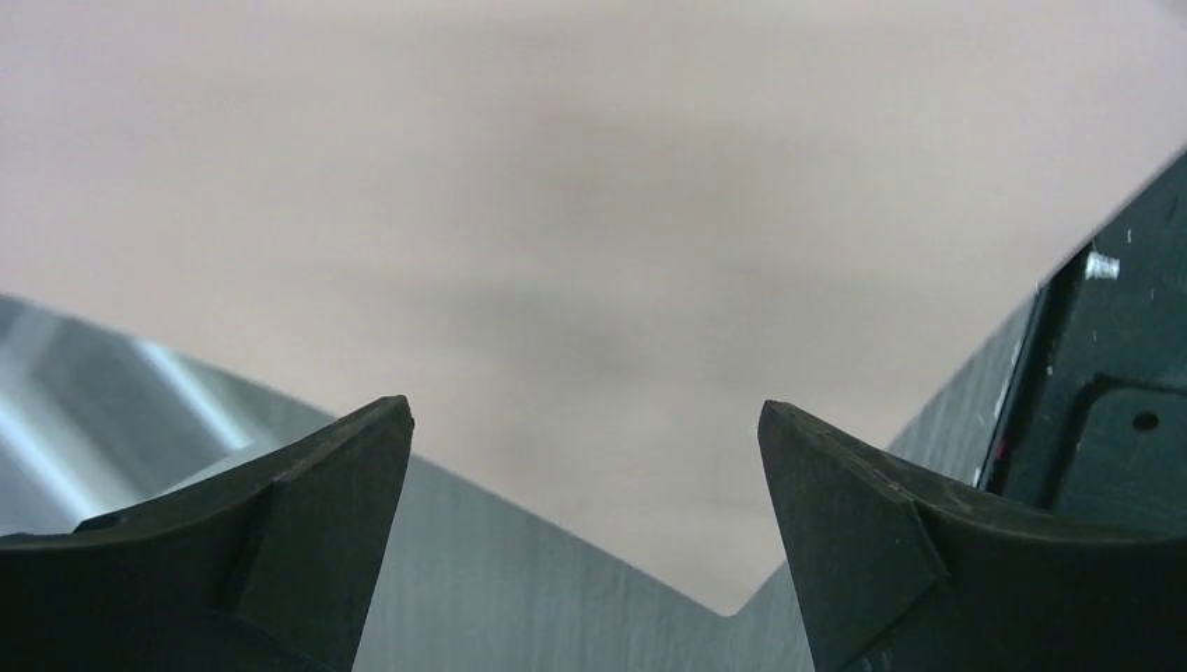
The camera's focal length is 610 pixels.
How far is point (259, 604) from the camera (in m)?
0.082
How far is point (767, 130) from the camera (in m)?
0.196
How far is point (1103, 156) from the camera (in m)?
0.174
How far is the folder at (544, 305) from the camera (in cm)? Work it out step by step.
Physical size ~ 38.2 cm
Opposite edges: (46, 305), (1014, 305)
Size in pixels = 1014 - 46 = 968 px
Distance = focal length * physical size / size in pixels = 610 * 38.2 / 968 = 24.1 cm
